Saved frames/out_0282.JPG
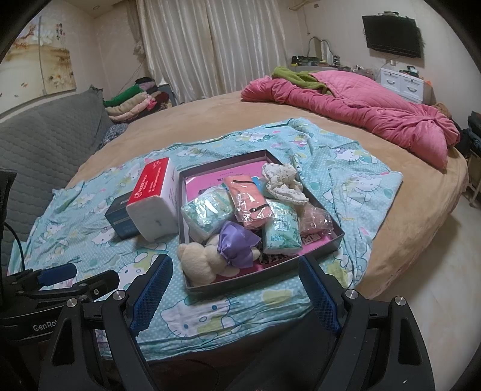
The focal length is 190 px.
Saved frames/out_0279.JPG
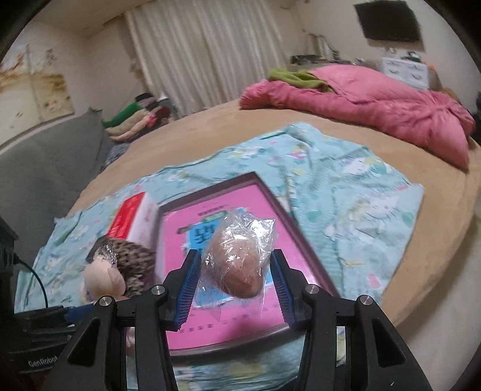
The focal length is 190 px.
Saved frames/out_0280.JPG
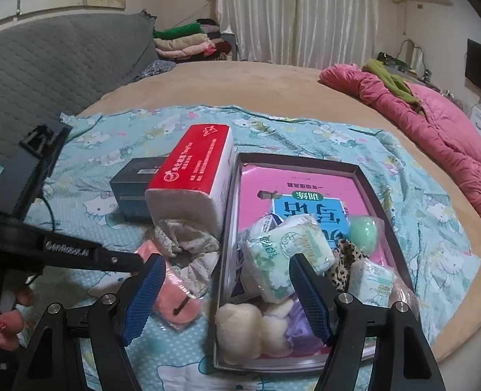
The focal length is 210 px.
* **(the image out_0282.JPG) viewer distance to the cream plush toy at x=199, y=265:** 8 inches
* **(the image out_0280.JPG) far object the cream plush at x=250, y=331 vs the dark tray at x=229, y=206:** the dark tray
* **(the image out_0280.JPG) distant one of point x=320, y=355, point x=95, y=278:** point x=95, y=278
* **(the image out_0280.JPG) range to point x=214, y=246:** 9 inches
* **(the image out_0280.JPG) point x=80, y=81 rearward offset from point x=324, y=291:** 23 inches
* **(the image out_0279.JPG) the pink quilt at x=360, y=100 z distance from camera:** 18 inches
